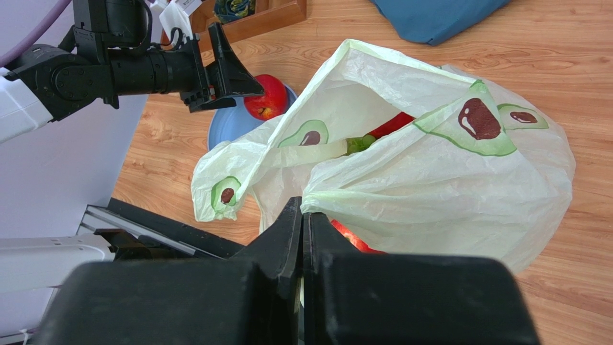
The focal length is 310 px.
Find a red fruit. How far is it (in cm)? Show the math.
Location: (266, 106)
Edges: (258, 118), (278, 79)
Apparent span = √((278 - 258)² + (118 - 79)²) = 44 px
True span ≈ 7.4 cm
Depth = focal length × true span / apparent span = 310 × 7.4 / 44 = 52.1 cm
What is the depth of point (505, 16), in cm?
45.5
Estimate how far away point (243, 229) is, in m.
0.545
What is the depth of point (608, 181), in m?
0.359
